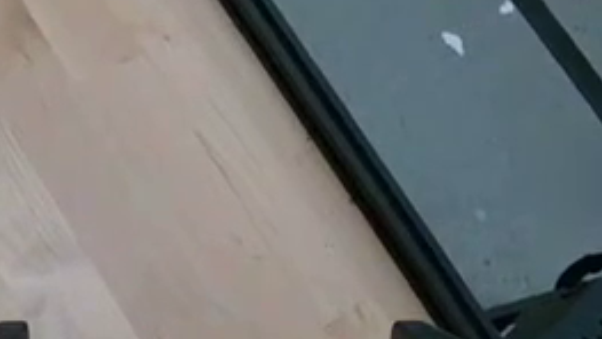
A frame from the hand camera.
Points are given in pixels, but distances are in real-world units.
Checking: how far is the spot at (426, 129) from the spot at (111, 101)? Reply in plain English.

It comes to 1.20 m.

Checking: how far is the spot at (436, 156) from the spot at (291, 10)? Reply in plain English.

It comes to 0.41 m.

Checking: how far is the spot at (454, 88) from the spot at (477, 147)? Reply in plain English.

It comes to 0.13 m.

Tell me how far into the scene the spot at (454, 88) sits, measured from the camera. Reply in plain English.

Looks like 1.63 m.

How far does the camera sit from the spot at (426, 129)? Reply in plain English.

It's 1.57 m away.

